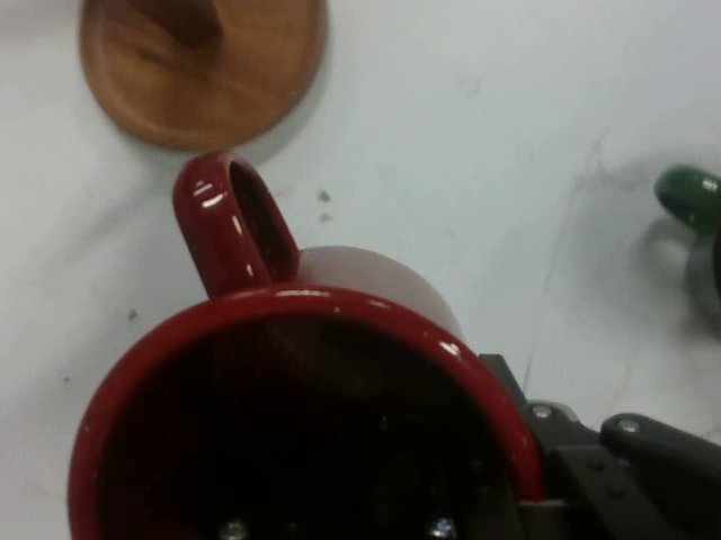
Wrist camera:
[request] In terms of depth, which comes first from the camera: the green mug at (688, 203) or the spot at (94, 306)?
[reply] The green mug at (688, 203)
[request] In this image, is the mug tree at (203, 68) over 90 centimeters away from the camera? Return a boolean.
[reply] False
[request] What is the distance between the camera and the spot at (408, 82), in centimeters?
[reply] 36.2 centimeters
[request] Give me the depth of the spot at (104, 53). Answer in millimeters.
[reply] 399 millimeters
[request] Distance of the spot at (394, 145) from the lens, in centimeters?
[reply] 36.3 centimeters
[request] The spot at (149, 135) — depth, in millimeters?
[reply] 390 millimeters
